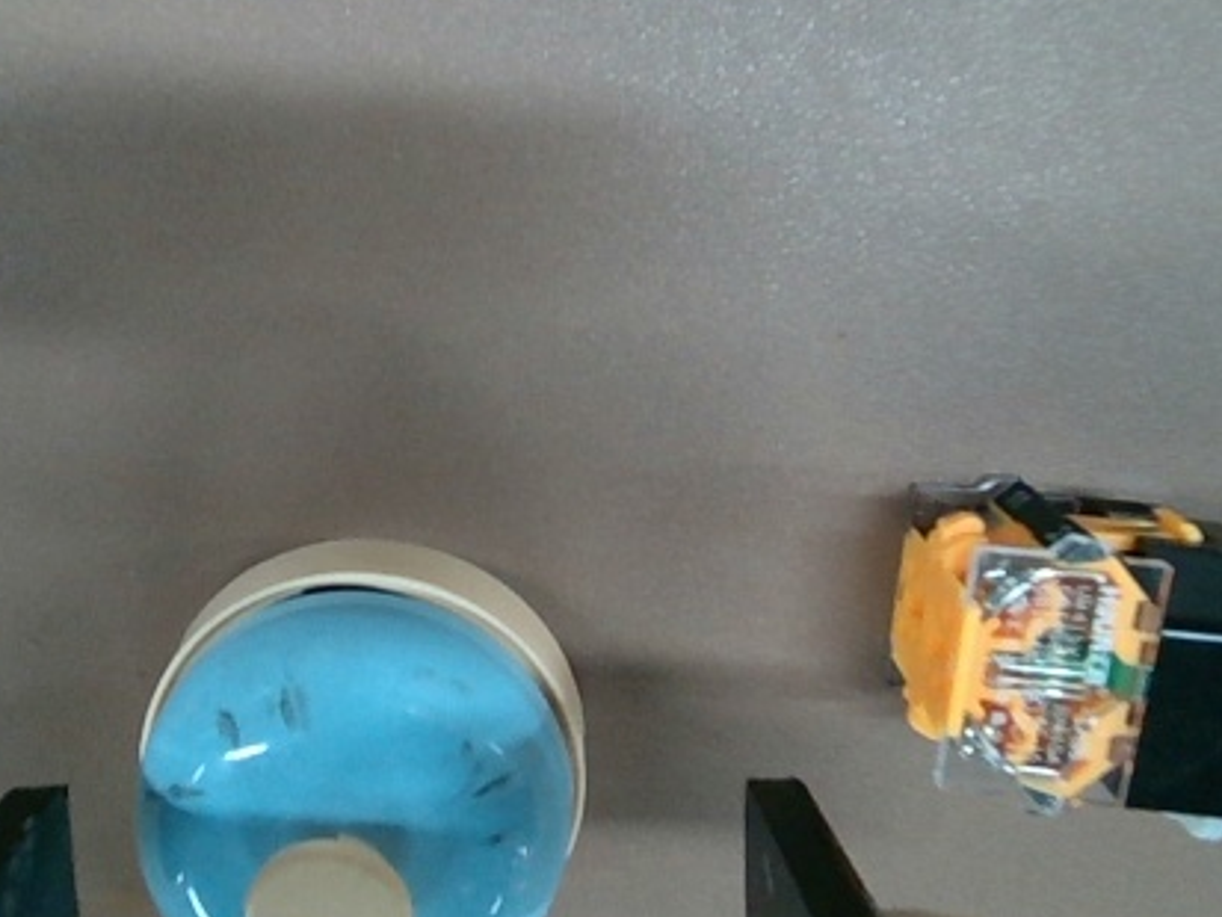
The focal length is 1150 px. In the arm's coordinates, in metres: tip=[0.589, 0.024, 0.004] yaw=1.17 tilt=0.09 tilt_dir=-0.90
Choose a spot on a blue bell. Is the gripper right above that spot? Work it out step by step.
Blue bell: at (362, 779)
Going straight down, the gripper lands at: (407, 803)
Offset right in the image ≈ -0.003 m
Offset up in the image ≈ 0.016 m
Image right, in the arm's axes = (cos(yaw), sin(yaw)) = (cos(1.17), sin(1.17)) = (0.390, 0.921)
Image up, in the arm's axes = (-sin(yaw), cos(yaw)) = (-0.921, 0.390)
Move = offset right · image right + offset up · image up = -0.003 · (0.390, 0.921) + 0.016 · (-0.921, 0.390) = (-0.016, 0.003) m
Target = tip + move = (0.589, 0.024) + (-0.016, 0.003) = (0.573, 0.027) m
Length of the move = √((-0.016)² + 0.003²) = 0.016 m
Lined up (within 0.02 m)? 0.016 < 0.02, so yes
